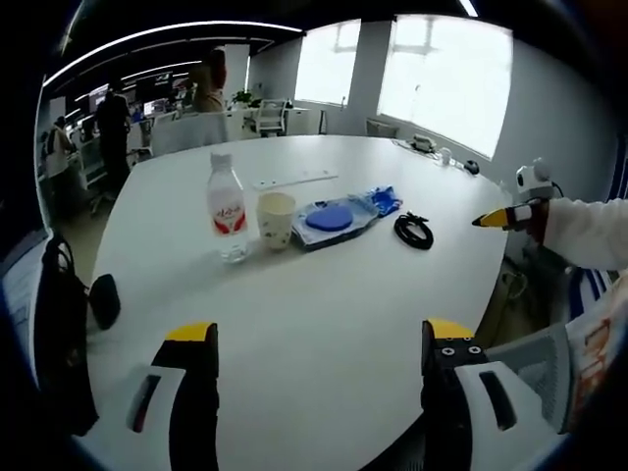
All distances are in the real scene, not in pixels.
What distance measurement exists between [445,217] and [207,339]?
67.4 cm

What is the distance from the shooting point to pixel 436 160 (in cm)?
129.5

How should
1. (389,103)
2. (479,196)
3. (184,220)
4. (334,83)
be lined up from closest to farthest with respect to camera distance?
1. (184,220)
2. (479,196)
3. (389,103)
4. (334,83)

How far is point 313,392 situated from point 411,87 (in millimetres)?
3060

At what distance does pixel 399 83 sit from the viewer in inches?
84.56

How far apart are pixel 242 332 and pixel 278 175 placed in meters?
0.504

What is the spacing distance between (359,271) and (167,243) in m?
0.370

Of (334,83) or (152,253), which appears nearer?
(152,253)

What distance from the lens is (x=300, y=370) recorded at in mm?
202

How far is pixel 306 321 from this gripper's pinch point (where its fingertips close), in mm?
151

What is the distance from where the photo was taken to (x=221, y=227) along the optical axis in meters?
0.273

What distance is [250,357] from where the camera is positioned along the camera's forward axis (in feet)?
0.671

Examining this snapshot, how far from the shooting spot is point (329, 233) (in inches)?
16.19

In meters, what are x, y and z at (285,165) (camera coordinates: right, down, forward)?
(-0.125, -0.242, 0.704)

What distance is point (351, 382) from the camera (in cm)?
19.5

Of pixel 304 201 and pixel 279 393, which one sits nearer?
pixel 279 393

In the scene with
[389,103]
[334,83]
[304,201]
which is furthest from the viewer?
[334,83]

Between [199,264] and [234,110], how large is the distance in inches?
124.56

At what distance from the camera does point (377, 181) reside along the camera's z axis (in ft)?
2.317

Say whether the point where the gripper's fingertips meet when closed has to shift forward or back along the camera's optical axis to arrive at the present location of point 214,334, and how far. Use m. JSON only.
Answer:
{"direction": "back", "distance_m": 0.034}

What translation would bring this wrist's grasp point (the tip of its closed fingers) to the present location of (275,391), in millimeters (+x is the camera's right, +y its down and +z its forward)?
(-47, 125, 52)

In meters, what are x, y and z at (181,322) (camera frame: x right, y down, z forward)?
(-0.190, 0.122, 0.216)

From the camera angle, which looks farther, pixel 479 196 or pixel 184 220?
pixel 479 196

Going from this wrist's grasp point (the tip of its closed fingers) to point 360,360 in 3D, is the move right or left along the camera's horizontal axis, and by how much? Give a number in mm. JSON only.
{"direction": "right", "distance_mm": 53}

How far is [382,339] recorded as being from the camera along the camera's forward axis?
0.809 ft

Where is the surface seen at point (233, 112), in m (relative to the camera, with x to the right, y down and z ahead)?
(-1.319, -1.828, 2.547)

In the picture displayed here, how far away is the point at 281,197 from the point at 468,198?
34.22 inches
